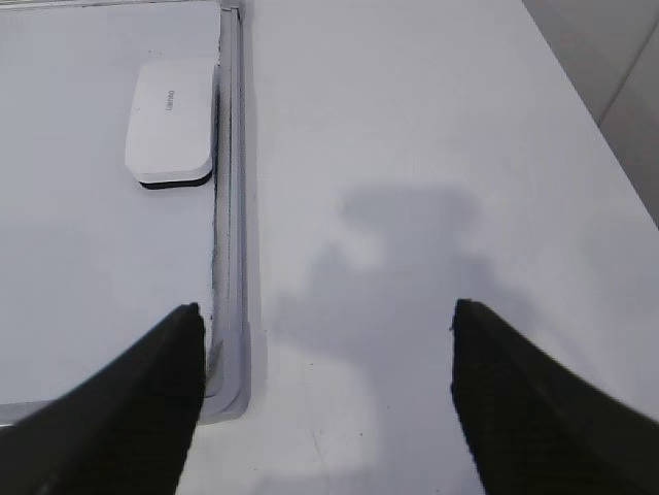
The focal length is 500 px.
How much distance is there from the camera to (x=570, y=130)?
0.438 m

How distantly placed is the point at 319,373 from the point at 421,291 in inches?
3.54

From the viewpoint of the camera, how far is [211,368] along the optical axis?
299 millimetres

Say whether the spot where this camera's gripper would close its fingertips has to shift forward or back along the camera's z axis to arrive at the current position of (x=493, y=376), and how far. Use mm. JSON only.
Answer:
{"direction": "back", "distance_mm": 26}

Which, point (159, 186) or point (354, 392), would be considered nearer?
point (354, 392)

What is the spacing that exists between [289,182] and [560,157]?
0.224 meters

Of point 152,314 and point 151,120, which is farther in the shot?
point 151,120

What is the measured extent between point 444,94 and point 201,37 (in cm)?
24.4

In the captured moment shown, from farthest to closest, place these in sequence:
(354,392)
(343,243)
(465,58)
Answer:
1. (465,58)
2. (343,243)
3. (354,392)

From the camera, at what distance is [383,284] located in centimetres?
34.9

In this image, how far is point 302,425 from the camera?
0.295 meters

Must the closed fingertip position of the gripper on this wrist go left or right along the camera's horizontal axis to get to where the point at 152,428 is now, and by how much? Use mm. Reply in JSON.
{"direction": "left", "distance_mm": 30}

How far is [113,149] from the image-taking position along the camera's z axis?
1.361ft

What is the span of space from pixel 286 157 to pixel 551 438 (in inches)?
14.17

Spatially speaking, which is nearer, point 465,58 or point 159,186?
point 159,186

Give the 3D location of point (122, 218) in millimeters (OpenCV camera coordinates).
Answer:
(-155, -8, 374)

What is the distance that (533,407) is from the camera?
80 millimetres

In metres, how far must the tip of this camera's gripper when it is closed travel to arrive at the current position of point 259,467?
0.197

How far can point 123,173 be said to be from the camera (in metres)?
0.399

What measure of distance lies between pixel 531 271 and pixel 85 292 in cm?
30.5

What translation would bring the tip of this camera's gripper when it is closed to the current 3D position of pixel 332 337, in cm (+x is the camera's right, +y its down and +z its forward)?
(0.1, 4.5, 20.5)

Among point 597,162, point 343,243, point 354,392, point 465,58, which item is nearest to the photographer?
point 354,392

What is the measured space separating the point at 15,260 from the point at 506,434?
36.1 cm

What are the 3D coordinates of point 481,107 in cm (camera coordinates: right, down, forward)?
(13.3, -10.8, 45.3)

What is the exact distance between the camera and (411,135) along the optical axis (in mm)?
432

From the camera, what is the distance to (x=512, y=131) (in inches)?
17.18

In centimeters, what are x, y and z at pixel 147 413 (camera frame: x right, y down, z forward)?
(-3.1, 3.1, 8.7)
